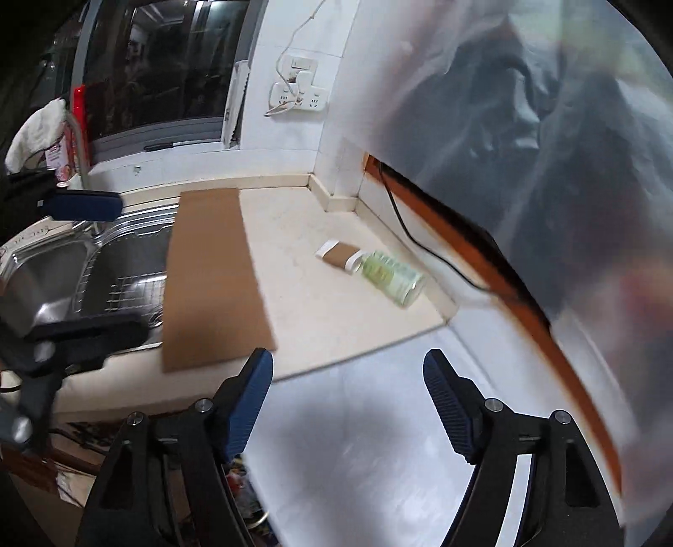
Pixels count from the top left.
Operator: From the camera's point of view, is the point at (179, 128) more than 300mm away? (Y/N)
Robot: Y
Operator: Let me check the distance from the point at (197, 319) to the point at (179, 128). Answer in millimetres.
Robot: 650mm
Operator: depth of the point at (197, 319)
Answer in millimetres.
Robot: 390mm
